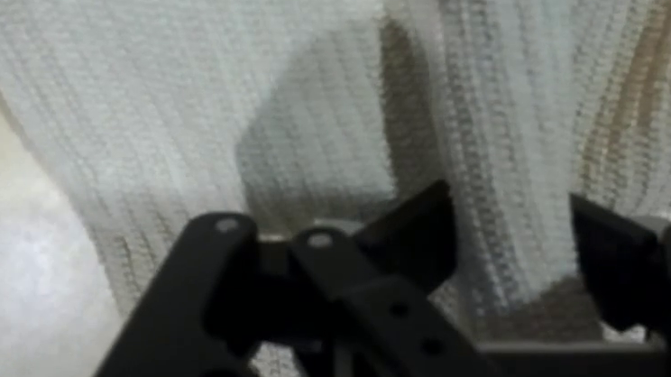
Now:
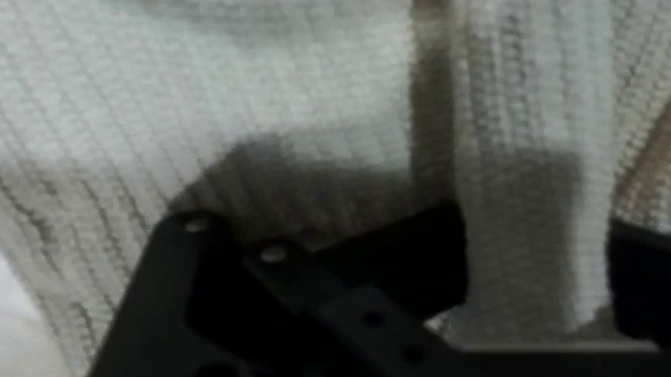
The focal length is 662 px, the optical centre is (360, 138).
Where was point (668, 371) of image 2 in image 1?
on the gripper
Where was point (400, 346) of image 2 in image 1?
on the gripper
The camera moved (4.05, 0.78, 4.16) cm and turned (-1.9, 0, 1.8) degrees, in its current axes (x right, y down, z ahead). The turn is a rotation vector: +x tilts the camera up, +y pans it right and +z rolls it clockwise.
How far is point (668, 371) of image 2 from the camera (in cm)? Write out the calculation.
Match in image 1: it moves with the camera, so can't triangulate
Estimated depth ≈ 8.9 cm
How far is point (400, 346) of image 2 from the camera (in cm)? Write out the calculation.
Match in image 1: it moves with the camera, so can't triangulate
Estimated depth ≈ 8.6 cm
